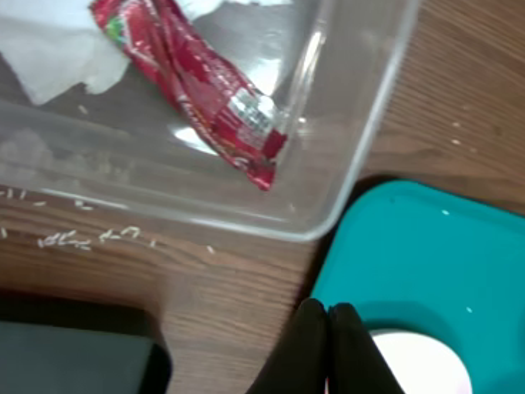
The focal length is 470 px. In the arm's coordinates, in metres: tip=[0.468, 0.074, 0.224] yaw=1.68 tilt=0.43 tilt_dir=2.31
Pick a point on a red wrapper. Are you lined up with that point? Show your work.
Red wrapper: pixel (233, 114)
Spot straight below the gripper: (213, 150)
Error right in the image ≈ 0.013 m
Error up in the image ≈ 0.020 m
Image right, in the arm's axes = (cos(yaw), sin(yaw)) = (cos(1.68), sin(1.68)) = (-0.109, 0.994)
Image up, in the arm's axes = (-sin(yaw), cos(yaw)) = (-0.994, -0.109)
Move = error right · image right + error up · image up = 0.013 · (-0.109, 0.994) + 0.020 · (-0.994, -0.109) = (-0.021, 0.011) m
Target = tip + move = (0.468, 0.074) + (-0.021, 0.011) = (0.447, 0.085) m
Distance to move = √((-0.021)² + 0.011²) = 0.024 m
Lined up (within 0.02 m)? 0.024 ≥ 0.02, so no
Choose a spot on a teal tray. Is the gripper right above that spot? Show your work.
Teal tray: pixel (448, 269)
Spot straight below the gripper: (213, 150)
Error right in the image ≈ 0.196 m
Error up in the image ≈ -0.122 m
Image right, in the arm's axes = (cos(yaw), sin(yaw)) = (cos(1.68), sin(1.68)) = (-0.109, 0.994)
Image up, in the arm's axes = (-sin(yaw), cos(yaw)) = (-0.994, -0.109)
Move = error right · image right + error up · image up = 0.196 · (-0.109, 0.994) + (-0.122) · (-0.994, -0.109) = (0.100, 0.208) m
Target = tip + move = (0.468, 0.074) + (0.100, 0.208) = (0.568, 0.282) m
Distance to move = √(0.100² + 0.208²) = 0.231 m
Lined up (within 0.02 m)? 0.231 ≥ 0.02, so no
